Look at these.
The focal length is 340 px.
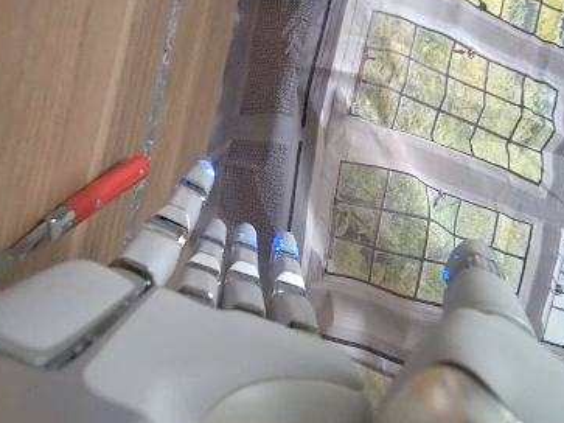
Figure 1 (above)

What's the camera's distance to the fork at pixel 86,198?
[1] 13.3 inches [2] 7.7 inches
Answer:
[2]
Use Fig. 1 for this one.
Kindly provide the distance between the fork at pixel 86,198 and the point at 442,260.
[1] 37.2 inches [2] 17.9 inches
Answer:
[2]
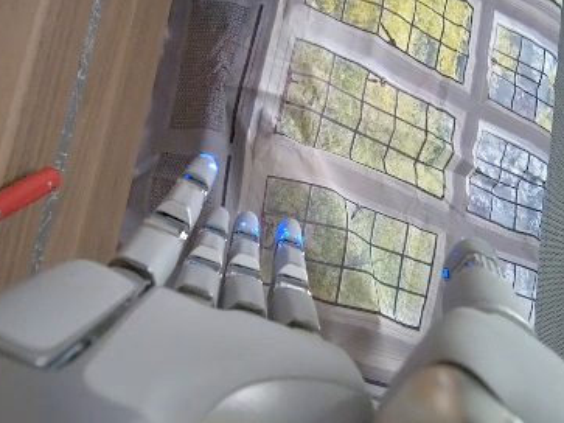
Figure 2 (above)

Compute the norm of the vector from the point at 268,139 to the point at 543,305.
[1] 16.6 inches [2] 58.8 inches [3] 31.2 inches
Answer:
[2]
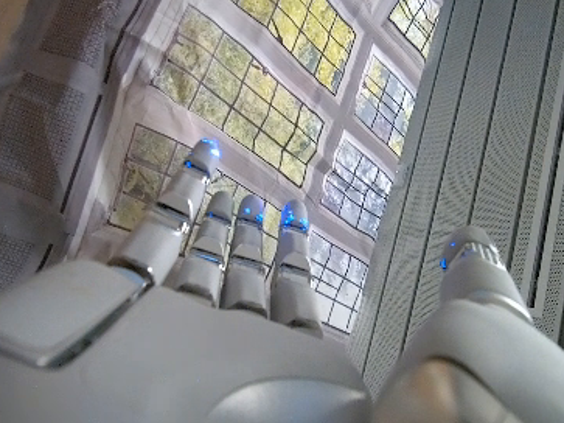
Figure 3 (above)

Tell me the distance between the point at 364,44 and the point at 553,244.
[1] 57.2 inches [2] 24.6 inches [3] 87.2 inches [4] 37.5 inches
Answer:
[4]
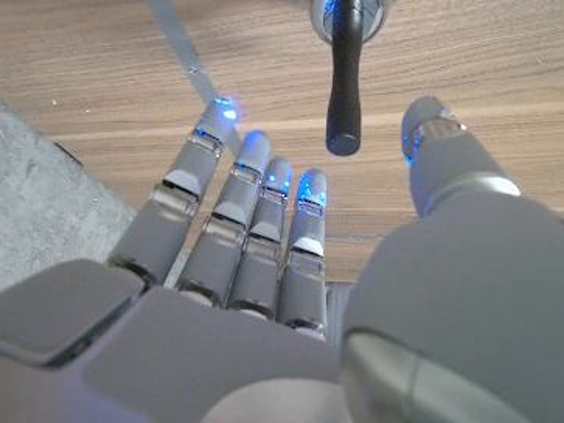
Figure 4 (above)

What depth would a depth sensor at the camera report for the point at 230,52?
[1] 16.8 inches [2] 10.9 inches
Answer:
[2]
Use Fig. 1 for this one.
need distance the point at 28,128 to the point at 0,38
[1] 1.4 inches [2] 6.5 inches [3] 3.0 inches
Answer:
[1]
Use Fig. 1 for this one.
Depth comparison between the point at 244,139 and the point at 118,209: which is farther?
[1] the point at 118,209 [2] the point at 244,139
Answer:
[2]
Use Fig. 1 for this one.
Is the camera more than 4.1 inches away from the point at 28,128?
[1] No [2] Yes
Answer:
[2]
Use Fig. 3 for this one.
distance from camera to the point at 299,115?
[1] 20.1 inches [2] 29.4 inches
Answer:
[2]
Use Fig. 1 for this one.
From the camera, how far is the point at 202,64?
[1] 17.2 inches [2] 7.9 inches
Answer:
[1]
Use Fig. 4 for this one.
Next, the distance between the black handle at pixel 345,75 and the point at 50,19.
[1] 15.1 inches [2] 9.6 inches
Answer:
[2]
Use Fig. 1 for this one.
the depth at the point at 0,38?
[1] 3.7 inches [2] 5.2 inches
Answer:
[2]
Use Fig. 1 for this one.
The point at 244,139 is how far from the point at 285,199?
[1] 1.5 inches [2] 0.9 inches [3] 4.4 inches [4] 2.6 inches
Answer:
[3]
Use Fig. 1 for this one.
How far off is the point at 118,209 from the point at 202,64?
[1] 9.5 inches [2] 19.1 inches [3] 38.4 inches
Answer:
[1]
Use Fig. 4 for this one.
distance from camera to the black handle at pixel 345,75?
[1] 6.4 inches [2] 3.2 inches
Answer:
[1]
